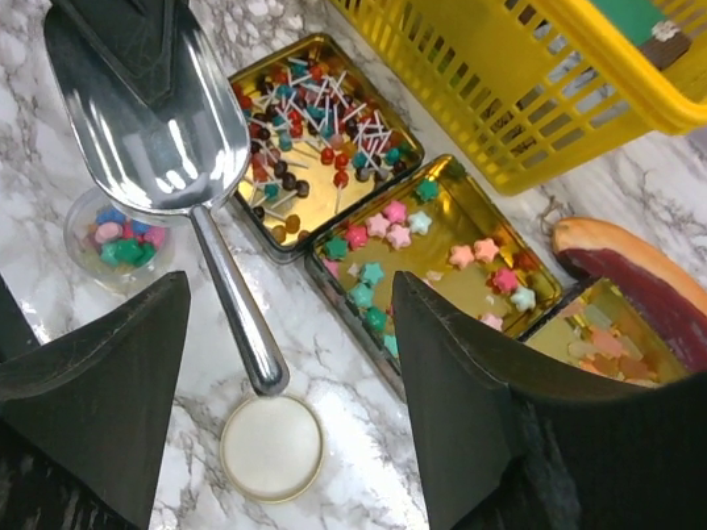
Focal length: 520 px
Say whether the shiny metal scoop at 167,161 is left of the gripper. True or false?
True.
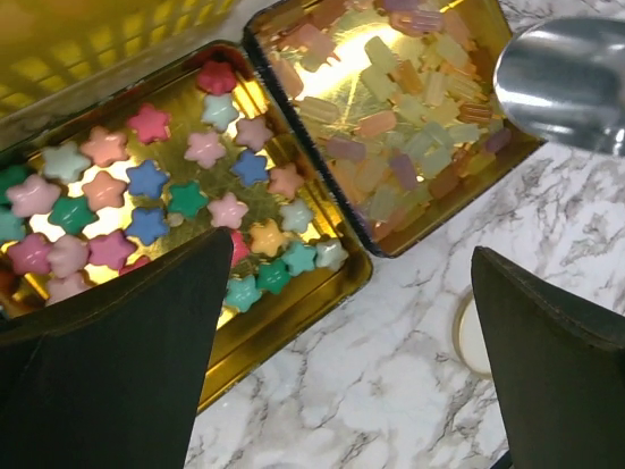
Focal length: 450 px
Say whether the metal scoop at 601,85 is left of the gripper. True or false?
False.
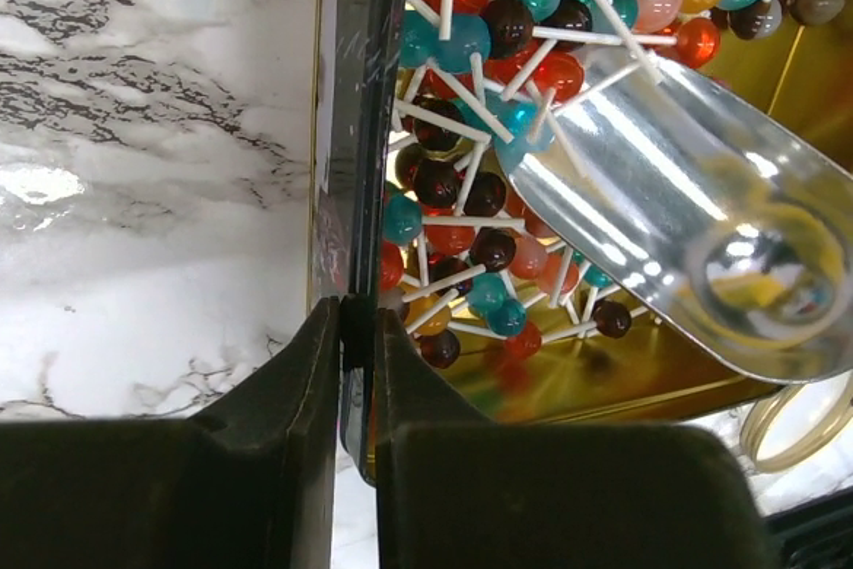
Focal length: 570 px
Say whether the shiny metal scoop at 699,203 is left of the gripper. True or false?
False.
